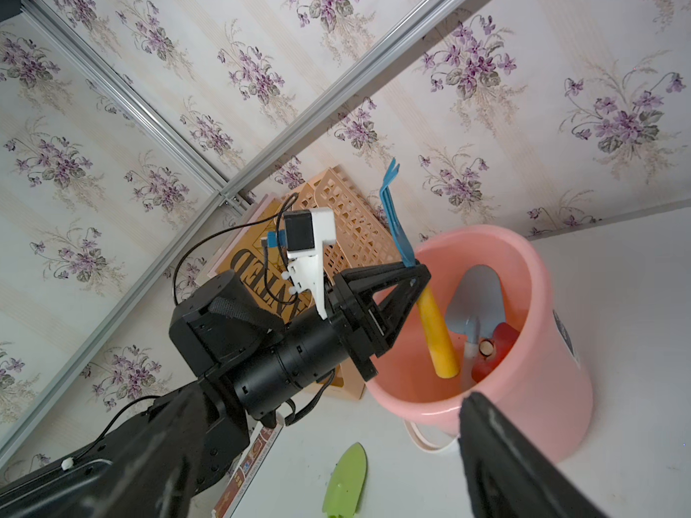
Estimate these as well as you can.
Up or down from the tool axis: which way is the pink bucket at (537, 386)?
down

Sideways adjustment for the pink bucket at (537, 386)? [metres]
0.181 m to the right

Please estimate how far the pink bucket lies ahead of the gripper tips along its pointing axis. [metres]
0.135 m

